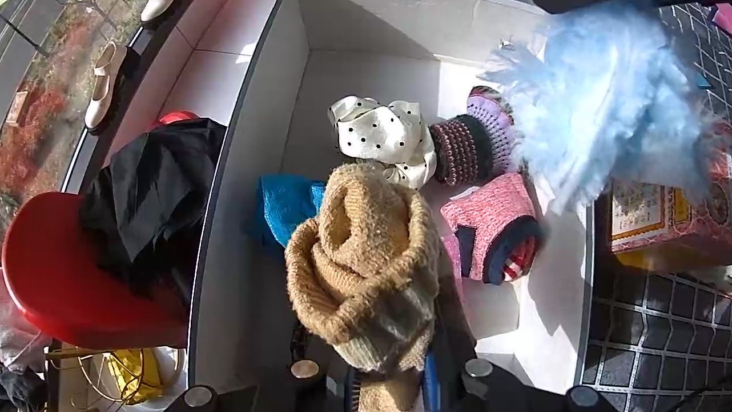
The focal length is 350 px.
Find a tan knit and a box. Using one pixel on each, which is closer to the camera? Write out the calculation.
Tan knit: pixel (364, 270), depth ≈ 8.8 cm
Box: pixel (261, 63), depth ≈ 19.1 cm
Comparison: 8.8 < 19.1
Answer: tan knit
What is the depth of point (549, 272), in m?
0.212
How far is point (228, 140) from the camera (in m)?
0.171
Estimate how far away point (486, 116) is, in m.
0.239
